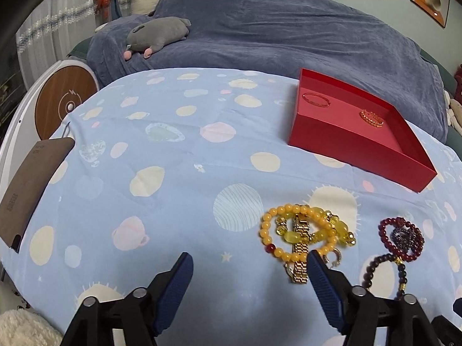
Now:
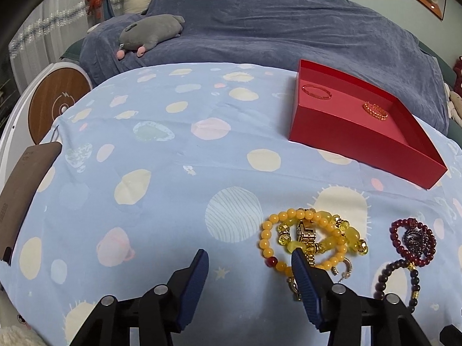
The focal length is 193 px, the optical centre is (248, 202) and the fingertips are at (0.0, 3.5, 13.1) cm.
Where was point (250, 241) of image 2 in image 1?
[252, 230]
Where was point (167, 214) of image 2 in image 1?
[179, 206]
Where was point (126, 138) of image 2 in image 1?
[139, 138]
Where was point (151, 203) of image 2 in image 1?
[164, 196]
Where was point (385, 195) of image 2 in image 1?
[376, 196]
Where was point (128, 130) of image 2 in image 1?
[139, 130]
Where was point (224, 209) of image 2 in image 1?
[230, 203]
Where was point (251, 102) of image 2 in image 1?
[254, 108]
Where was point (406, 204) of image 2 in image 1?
[395, 205]
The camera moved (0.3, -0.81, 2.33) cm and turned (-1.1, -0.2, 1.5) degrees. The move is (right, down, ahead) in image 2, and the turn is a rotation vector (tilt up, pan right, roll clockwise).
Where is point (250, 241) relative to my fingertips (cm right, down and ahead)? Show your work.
Match in image 1: (252, 230)
Lens distortion: small
With the camera's turn undone = (252, 230) rotated by (1.1, 0.2, -1.5) degrees = (253, 226)
Disparity in y = 226 - 241 = -15 px
Pixels from centre = 226 - 202 = 24 px
Depth = (focal length * move down - pixels from centre * move ahead) / disparity = (193 * (-0.81) - 24 * 2.33) / (-15) = (-156.33 - 55.92) / (-15) = -212.25 / (-15) = 14.2 cm
Right of the camera = (x - centre x) * depth / focal length = (250 - 248) * 14.2 / 193 = 0.1 cm
Down from the camera = (y - centre y) * depth / focal length = (241 - 202) * 14.2 / 193 = 2.9 cm
From the fingertips = (right, down, depth) - fingertips = (0.1, 2.9, 14.2) - (0.0, 3.5, 13.1) = (0.1, -0.6, 1.1) cm
Between the fingers? maybe
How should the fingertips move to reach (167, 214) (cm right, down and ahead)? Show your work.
Match in image 1: (179, 206)
Lens distortion: too large to triangulate
Depth ≈ 15.0 cm
Right of the camera ≈ -6.7 cm
Down from the camera ≈ 1.0 cm
From the fingertips = (right, down, depth) - fingertips = (-6.7, 1.0, 15.0) - (0.0, 3.5, 13.1) = (-6.7, -2.5, 1.9) cm
Between the fingers? no
